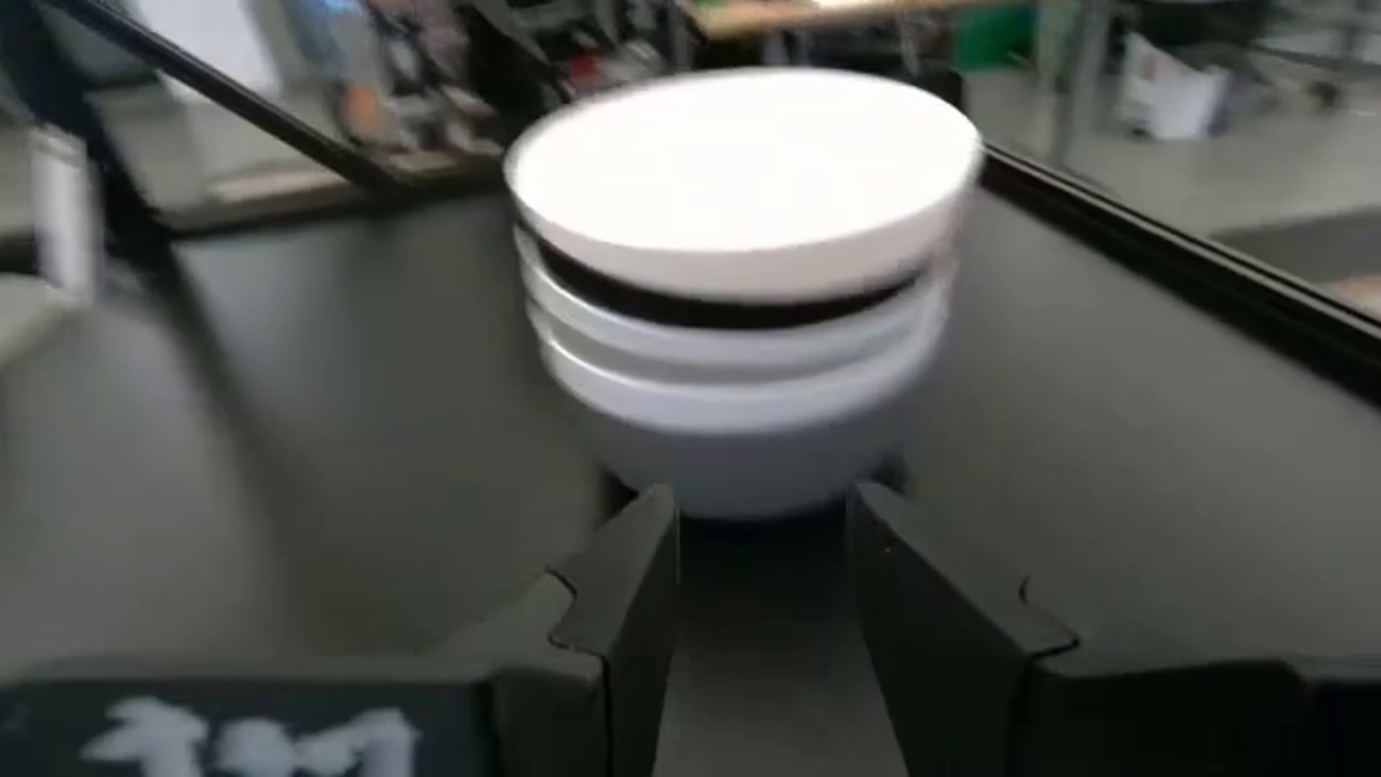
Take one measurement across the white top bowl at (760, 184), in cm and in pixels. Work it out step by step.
Physical span ≈ 14.6 cm
Opposite edges: (510, 185), (969, 185)
Apparent span = 969 - 510 = 459 px
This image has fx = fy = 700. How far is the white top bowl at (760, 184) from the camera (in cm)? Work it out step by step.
Depth = focal length × physical span / apparent span = 700 × 14.6 / 459 = 22.3 cm
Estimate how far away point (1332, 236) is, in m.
2.314
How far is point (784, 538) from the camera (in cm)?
27.4
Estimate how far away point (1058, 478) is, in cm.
28.5
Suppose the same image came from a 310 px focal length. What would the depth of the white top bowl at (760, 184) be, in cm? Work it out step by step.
Depth = focal length × physical span / apparent span = 310 × 14.6 / 459 = 9.9 cm
